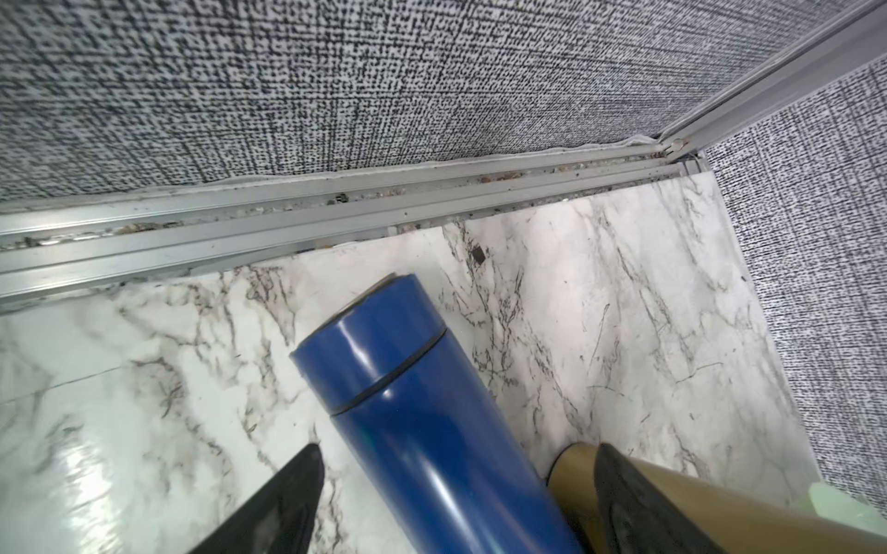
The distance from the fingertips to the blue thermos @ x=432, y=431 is 28 mm.
